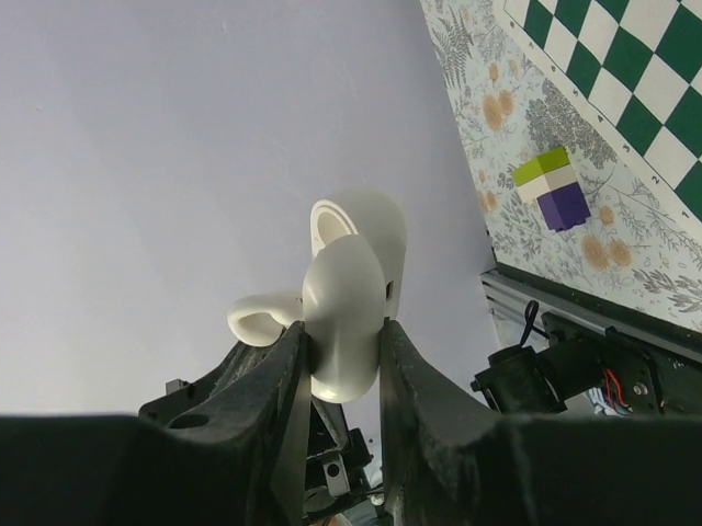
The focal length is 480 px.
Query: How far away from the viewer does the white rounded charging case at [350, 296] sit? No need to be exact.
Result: 12 centimeters.
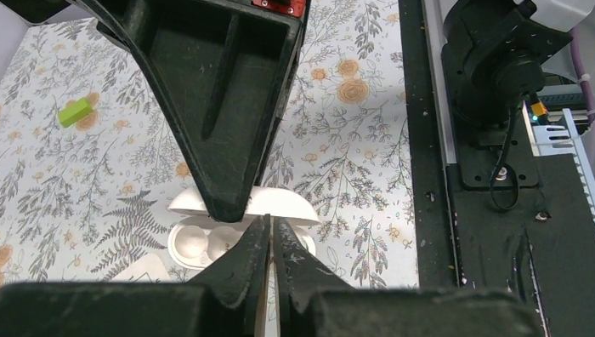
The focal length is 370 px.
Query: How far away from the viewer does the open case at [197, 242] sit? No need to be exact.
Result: 16 centimeters.
